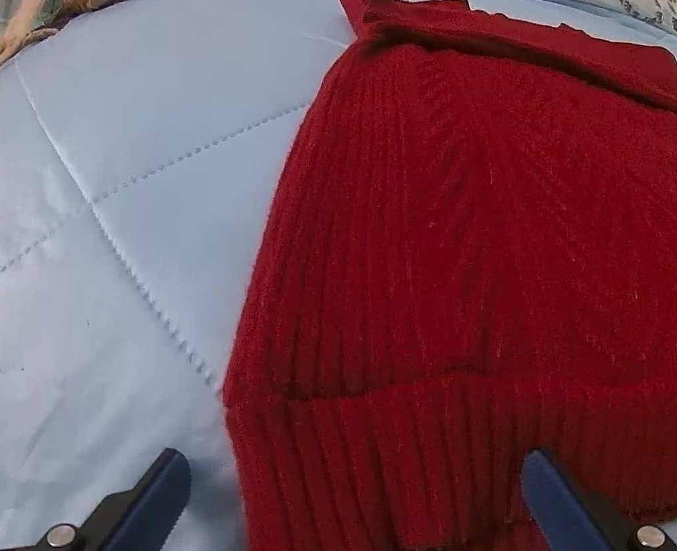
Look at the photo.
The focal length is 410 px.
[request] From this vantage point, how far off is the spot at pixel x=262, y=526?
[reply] Somewhere near 86mm.
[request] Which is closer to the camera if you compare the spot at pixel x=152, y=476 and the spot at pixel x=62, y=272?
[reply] The spot at pixel x=152, y=476 is nearer.
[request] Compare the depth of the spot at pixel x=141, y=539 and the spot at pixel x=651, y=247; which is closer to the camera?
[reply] It looks like the spot at pixel x=141, y=539 is nearer.
